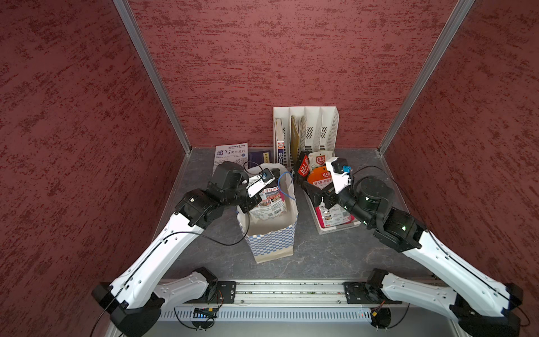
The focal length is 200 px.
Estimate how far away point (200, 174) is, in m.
1.13
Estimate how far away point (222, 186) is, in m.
0.48
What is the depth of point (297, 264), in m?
0.82
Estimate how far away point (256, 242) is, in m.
0.65
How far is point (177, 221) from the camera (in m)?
0.43
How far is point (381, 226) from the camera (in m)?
0.45
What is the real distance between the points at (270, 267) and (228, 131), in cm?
75.4
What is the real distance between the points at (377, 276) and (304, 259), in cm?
27.4
